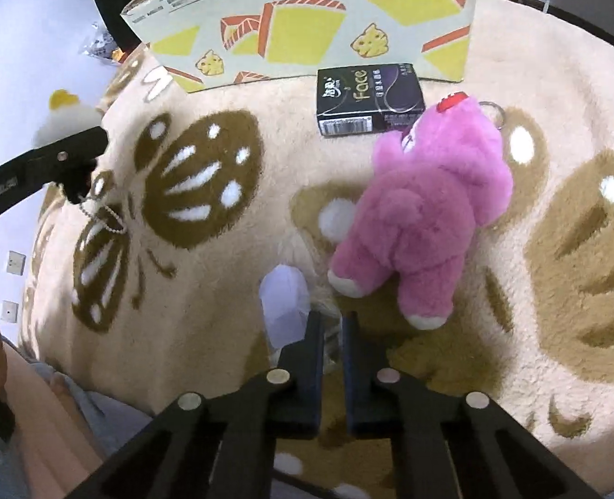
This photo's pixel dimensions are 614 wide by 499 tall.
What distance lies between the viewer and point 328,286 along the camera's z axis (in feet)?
0.511

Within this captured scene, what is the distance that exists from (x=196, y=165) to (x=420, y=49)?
0.180 metres

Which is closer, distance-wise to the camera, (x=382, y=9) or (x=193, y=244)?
(x=382, y=9)

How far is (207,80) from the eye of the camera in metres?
0.210

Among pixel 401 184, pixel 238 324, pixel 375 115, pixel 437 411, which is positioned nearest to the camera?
pixel 437 411

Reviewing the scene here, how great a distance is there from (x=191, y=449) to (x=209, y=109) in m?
0.238

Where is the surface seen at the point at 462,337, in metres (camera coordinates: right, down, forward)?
(0.079, 0.046, 0.128)

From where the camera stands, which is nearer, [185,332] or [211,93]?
[185,332]

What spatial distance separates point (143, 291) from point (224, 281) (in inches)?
3.21

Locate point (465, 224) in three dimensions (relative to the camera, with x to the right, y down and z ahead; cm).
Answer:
(6.8, -1.1, 11.0)

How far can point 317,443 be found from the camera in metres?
0.141

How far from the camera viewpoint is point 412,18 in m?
0.119

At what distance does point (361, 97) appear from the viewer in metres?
0.150

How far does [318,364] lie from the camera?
8.9 centimetres

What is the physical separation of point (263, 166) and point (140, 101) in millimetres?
218

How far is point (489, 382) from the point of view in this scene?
0.118 metres

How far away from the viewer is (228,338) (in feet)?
0.552

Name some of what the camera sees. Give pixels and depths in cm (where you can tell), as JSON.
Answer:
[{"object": "open cardboard box", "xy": [309, 20], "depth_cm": 13.8}, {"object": "bead chain", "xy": [104, 217]}, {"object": "pink plush bear", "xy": [426, 217], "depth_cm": 10.8}, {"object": "small white packet", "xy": [283, 301], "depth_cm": 14.0}, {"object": "black tissue pack", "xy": [370, 97], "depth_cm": 14.8}]
